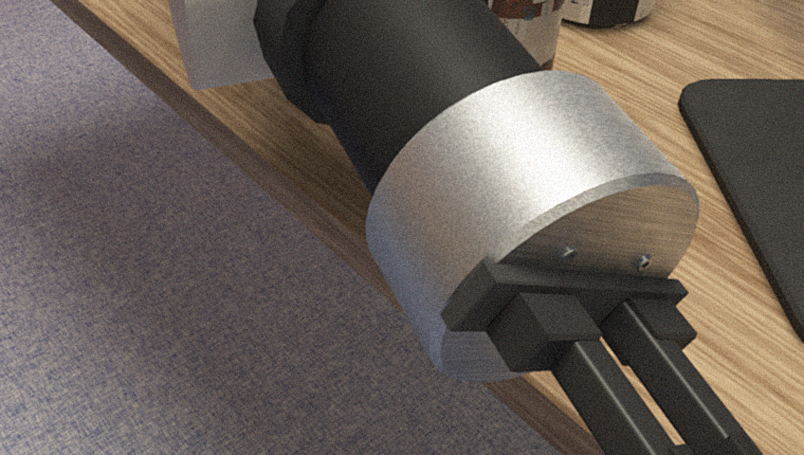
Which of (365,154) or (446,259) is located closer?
(446,259)

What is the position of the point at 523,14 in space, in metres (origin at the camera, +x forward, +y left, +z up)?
(0.423, -0.064, 0.111)

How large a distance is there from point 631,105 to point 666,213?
11.91 inches

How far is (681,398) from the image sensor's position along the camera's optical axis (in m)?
0.200

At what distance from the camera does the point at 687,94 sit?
1.579ft

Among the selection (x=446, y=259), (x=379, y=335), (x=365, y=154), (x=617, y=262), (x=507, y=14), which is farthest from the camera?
(x=379, y=335)

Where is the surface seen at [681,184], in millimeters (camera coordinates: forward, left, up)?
(197, -68, 10)

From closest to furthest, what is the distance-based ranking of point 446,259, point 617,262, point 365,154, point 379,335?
point 446,259, point 617,262, point 365,154, point 379,335

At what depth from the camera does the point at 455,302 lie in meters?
0.185

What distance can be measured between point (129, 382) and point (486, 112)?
48.61 inches

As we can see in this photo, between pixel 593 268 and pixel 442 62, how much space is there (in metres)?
0.069

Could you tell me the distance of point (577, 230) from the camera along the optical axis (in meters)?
0.189

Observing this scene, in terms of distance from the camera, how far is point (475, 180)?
191 millimetres

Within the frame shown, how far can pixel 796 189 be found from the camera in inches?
16.46

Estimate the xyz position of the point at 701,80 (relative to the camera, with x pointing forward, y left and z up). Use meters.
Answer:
(0.494, -0.182, 0.090)

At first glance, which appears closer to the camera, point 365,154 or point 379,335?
point 365,154

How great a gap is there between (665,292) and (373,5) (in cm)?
11.8

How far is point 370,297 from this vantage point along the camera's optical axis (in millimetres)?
1464

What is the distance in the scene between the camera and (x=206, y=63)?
11.18 inches

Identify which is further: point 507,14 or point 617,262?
point 507,14

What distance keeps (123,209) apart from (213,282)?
28.6 centimetres

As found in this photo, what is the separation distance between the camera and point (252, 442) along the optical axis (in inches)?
48.62

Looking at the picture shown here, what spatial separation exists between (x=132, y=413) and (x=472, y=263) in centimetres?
120.0
